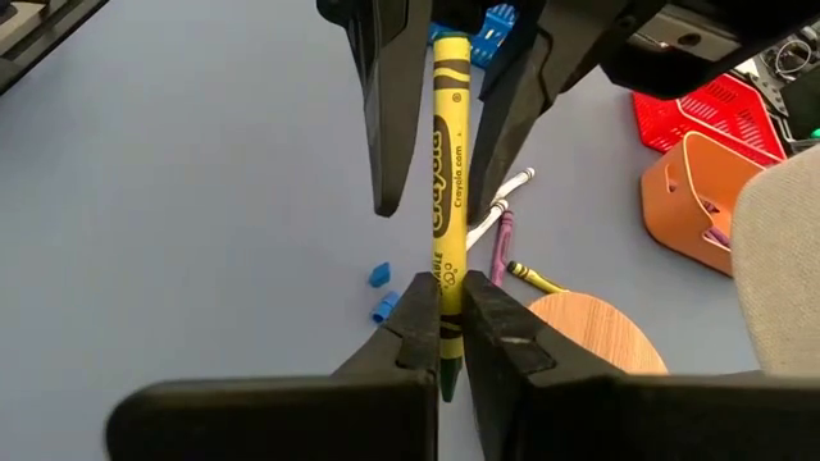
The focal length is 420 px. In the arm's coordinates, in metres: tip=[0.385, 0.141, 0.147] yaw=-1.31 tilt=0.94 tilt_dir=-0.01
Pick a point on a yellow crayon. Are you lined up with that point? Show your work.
Yellow crayon: at (447, 167)
Spot straight below the gripper: (335, 390)
Gap right in the picture ~ -0.010 m (measured parallel to the ground, though from here the point appears right of the landing spot)
Gap up in the picture ~ 0.022 m
Picture right, in the arm's axes = (cos(yaw), sin(yaw)) = (cos(-1.31), sin(-1.31)) = (0.258, -0.966)
Picture up, in the arm's axes = (-sin(yaw), cos(yaw)) = (0.966, 0.258)
Move = gap right * picture right + gap up * picture up = -0.010 * (0.258, -0.966) + 0.022 * (0.966, 0.258) = (0.019, 0.015) m
Target = tip + move = (0.385, 0.141) + (0.019, 0.015) = (0.404, 0.156) m
Distance to move = sqrt(0.019**2 + 0.015**2) = 0.024 m
Lined up (within 0.02 m)? 0.024 >= 0.02, so no
